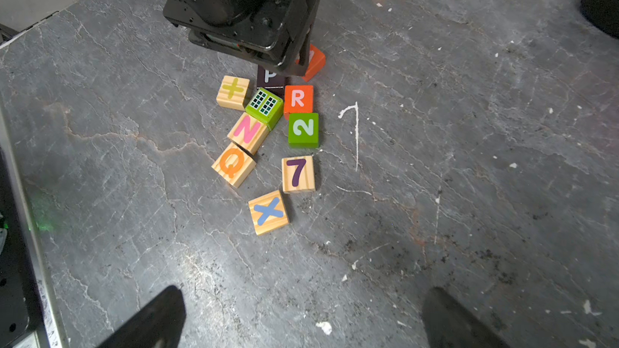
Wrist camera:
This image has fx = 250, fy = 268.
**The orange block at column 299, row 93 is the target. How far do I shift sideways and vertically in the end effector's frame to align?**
0.010 meters to the left, 0.023 meters up

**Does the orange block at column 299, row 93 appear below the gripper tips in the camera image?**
no

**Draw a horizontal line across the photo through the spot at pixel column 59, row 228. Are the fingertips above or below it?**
below

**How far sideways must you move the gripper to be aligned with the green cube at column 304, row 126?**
0.005 meters to the left

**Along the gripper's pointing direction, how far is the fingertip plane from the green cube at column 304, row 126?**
roughly 0.168 meters

